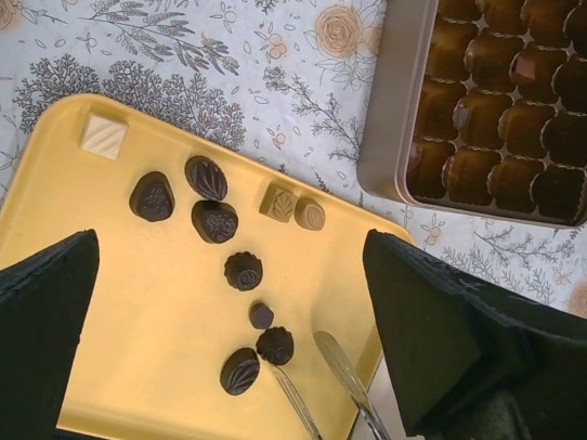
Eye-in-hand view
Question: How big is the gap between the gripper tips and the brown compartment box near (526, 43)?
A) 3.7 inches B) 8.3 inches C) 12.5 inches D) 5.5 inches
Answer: C

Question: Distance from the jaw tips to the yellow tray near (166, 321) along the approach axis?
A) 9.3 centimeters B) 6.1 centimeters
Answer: B

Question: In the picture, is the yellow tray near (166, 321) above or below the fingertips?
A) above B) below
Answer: B

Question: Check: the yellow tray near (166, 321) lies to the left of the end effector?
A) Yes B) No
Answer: A

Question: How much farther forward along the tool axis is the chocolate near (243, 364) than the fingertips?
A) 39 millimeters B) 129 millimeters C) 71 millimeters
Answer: A

